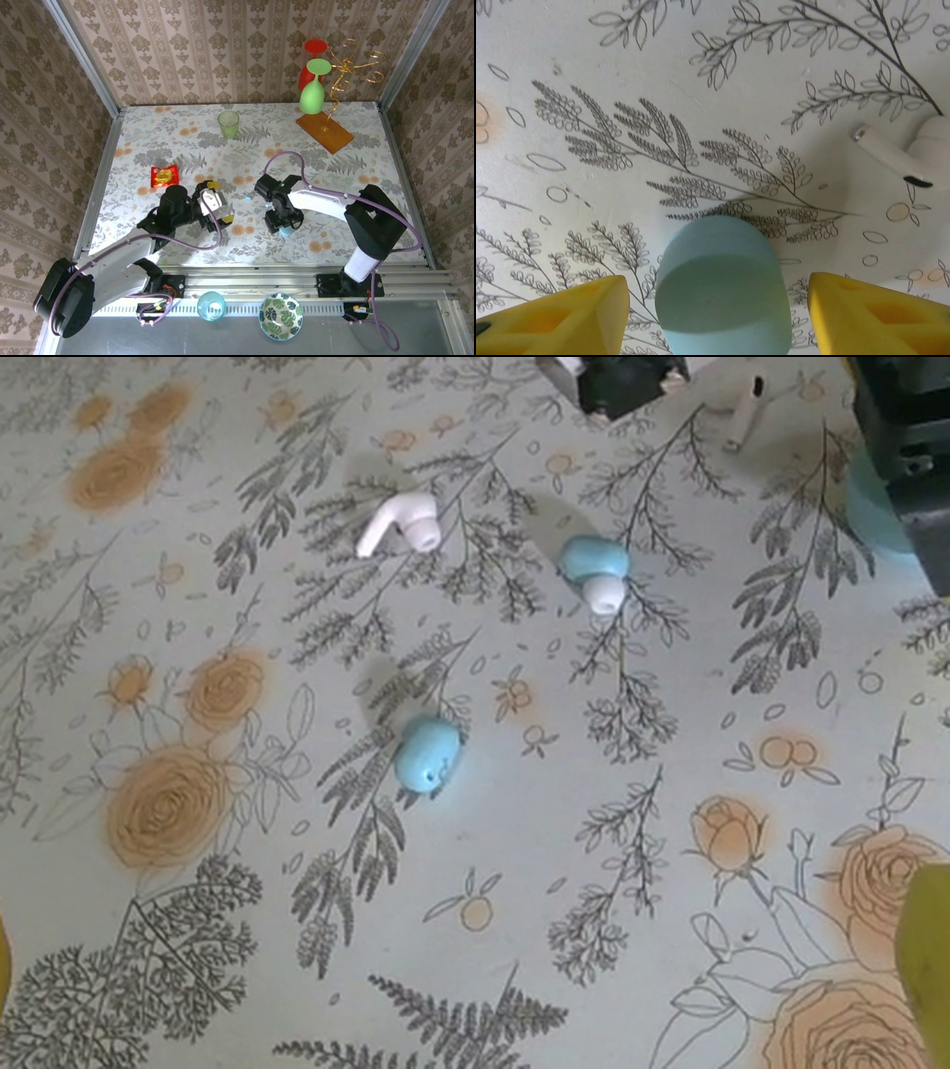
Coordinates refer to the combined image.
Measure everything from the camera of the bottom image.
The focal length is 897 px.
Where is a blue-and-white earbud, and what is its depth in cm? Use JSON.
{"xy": [595, 566], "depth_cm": 27.0}
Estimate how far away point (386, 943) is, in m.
0.227
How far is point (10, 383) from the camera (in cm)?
46.3
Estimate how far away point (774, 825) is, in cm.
21.9
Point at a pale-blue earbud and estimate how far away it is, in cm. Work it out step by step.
Location: (425, 751)
Edges: (414, 794), (440, 718)
Size in pixels = √((440 − 414)² + (794 − 718)²) = 80 px
True size ≈ 2.2 cm
Depth = focal length × true size ÷ size in pixels = 897 × 2.2 ÷ 80 = 24.7 cm
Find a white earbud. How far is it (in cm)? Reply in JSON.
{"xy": [402, 520], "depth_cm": 30.6}
